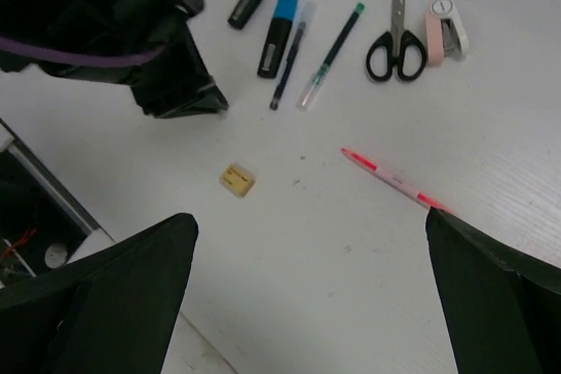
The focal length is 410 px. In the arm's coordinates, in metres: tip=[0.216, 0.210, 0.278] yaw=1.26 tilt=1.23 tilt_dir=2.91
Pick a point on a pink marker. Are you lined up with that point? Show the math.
Pink marker: pixel (382, 174)
Where the gripper would land, going straight down: (385, 277)
Error right in the image ~ 0.005 m
Error up in the image ~ 0.098 m
Image right, in the arm's axes = (cos(yaw), sin(yaw)) = (cos(1.26), sin(1.26)) = (0.306, 0.952)
Image up, in the arm's axes = (-sin(yaw), cos(yaw)) = (-0.952, 0.306)
Move = error right * image right + error up * image up = 0.005 * (0.306, 0.952) + 0.098 * (-0.952, 0.306) = (-0.092, 0.035) m
Target = tip + move = (0.216, 0.210) + (-0.092, 0.035) = (0.124, 0.245) m
Distance to move = sqrt((-0.092)**2 + 0.035**2) = 0.098 m
Lined up (within 0.02 m)? 0.098 >= 0.02, so no
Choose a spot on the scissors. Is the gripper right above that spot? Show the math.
Scissors: pixel (399, 40)
Where the gripper would land, going straight down: (385, 277)
Error right in the image ~ 0.033 m
Error up in the image ~ 0.246 m
Image right, in the arm's axes = (cos(yaw), sin(yaw)) = (cos(1.26), sin(1.26)) = (0.306, 0.952)
Image up, in the arm's axes = (-sin(yaw), cos(yaw)) = (-0.952, 0.306)
Move = error right * image right + error up * image up = 0.033 * (0.306, 0.952) + 0.246 * (-0.952, 0.306) = (-0.224, 0.107) m
Target = tip + move = (0.216, 0.210) + (-0.224, 0.107) = (-0.008, 0.317) m
Distance to move = sqrt((-0.224)**2 + 0.107**2) = 0.248 m
Lined up (within 0.02 m)? 0.248 >= 0.02, so no
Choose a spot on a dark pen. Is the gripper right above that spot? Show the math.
Dark pen: pixel (309, 7)
Where the gripper would land, going straight down: (385, 277)
Error right in the image ~ -0.068 m
Error up in the image ~ 0.315 m
Image right, in the arm's axes = (cos(yaw), sin(yaw)) = (cos(1.26), sin(1.26)) = (0.306, 0.952)
Image up, in the arm's axes = (-sin(yaw), cos(yaw)) = (-0.952, 0.306)
Move = error right * image right + error up * image up = -0.068 * (0.306, 0.952) + 0.315 * (-0.952, 0.306) = (-0.321, 0.032) m
Target = tip + move = (0.216, 0.210) + (-0.321, 0.032) = (-0.105, 0.242) m
Distance to move = sqrt((-0.321)**2 + 0.032**2) = 0.323 m
Lined up (within 0.02 m)? 0.323 >= 0.02, so no
